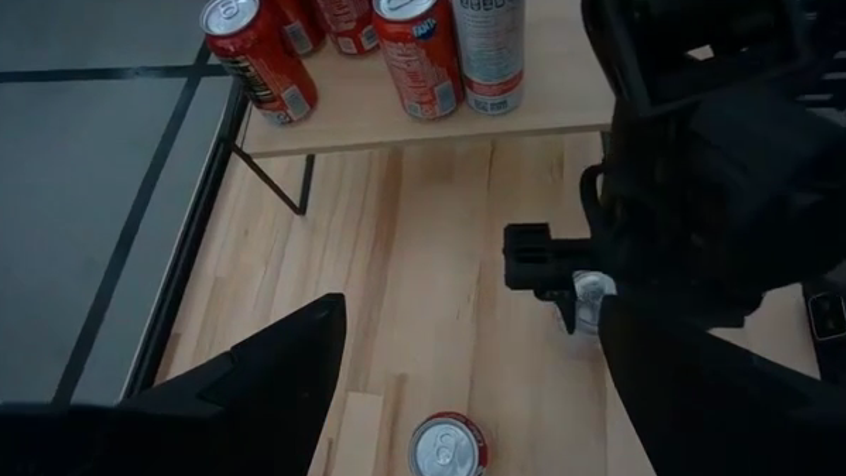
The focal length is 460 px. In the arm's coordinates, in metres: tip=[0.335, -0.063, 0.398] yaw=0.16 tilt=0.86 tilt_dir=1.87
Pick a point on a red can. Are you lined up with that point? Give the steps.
Red can: pixel (411, 6)
Going straight down, the gripper lands at: (510, 445)
Error right in the image: about -0.048 m
Error up in the image: about 0.294 m
Image right, in the arm's axes = (cos(yaw), sin(yaw)) = (cos(0.16), sin(0.16)) = (0.987, 0.159)
Image up, in the arm's axes = (-sin(yaw), cos(yaw)) = (-0.159, 0.987)
Move = error right * image right + error up * image up = -0.048 * (0.987, 0.159) + 0.294 * (-0.159, 0.987) = (-0.094, 0.283) m
New position = tip + move = (0.335, -0.063) + (-0.094, 0.283) = (0.241, 0.220) m
Length of the move = sqrt((-0.094)^2 + 0.283^2) = 0.298 m
Lined up (within 0.02 m)? 0.298 >= 0.02, so no
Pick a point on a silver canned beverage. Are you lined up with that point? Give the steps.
Silver canned beverage: pixel (493, 95)
Going straight down, the gripper lands at: (510, 445)
Error right in the image: about 0.010 m (measured in the arm's xy plane; from this camera angle, the point appears left of the landing spot)
Error up in the image: about 0.279 m
Image right, in the arm's axes = (cos(yaw), sin(yaw)) = (cos(0.16), sin(0.16)) = (0.987, 0.159)
Image up, in the arm's axes = (-sin(yaw), cos(yaw)) = (-0.159, 0.987)
Move = error right * image right + error up * image up = 0.010 * (0.987, 0.159) + 0.279 * (-0.159, 0.987) = (-0.034, 0.277) m
New position = tip + move = (0.335, -0.063) + (-0.034, 0.277) = (0.301, 0.214) m
Length of the move = sqrt((-0.034)^2 + 0.277^2) = 0.279 m
Lined up (within 0.02 m)? 0.279 >= 0.02, so no
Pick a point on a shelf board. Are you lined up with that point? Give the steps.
Shelf board: pixel (358, 120)
Going straight down, the gripper lands at: (510, 445)
Error right in the image: about -0.129 m
Error up in the image: about 0.296 m
Image right, in the arm's axes = (cos(yaw), sin(yaw)) = (cos(0.16), sin(0.16)) = (0.987, 0.159)
Image up, in the arm's axes = (-sin(yaw), cos(yaw)) = (-0.159, 0.987)
Move = error right * image right + error up * image up = -0.129 * (0.987, 0.159) + 0.296 * (-0.159, 0.987) = (-0.174, 0.272) m
New position = tip + move = (0.335, -0.063) + (-0.174, 0.272) = (0.161, 0.209) m
Length of the move = sqrt((-0.174)^2 + 0.272^2) = 0.323 m
Lined up (within 0.02 m)? 0.323 >= 0.02, so no
